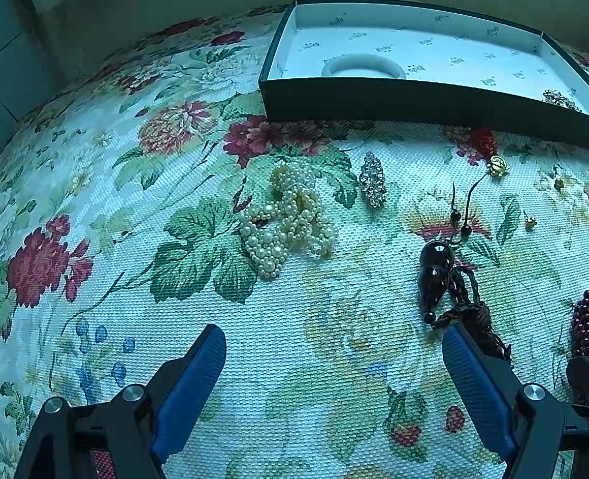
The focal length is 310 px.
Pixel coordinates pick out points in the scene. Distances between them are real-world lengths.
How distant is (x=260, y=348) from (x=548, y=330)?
145 mm

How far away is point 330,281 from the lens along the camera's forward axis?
0.481ft

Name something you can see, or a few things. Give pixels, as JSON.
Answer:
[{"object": "white bangle", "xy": [363, 67]}]

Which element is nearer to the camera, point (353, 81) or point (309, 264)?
point (309, 264)

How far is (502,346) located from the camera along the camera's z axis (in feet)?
0.358

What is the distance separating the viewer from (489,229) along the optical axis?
5.90 inches

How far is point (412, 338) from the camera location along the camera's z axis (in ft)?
0.418

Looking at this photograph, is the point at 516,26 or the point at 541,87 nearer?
the point at 541,87

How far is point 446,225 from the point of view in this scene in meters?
0.155

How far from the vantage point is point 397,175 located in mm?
175

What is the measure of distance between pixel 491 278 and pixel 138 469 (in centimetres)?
16.4

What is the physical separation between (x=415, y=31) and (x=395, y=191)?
258 millimetres

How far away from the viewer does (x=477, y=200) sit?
6.32 inches

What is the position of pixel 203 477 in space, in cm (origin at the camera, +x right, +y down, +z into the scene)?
(-4.4, 10.3, 10.5)

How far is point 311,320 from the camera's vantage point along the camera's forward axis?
0.138m

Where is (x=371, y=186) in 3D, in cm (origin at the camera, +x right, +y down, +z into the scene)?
(4.1, -2.9, 16.4)

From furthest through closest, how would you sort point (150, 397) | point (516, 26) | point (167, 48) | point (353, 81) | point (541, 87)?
1. point (167, 48)
2. point (516, 26)
3. point (541, 87)
4. point (353, 81)
5. point (150, 397)

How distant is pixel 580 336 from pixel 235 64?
1.140 ft
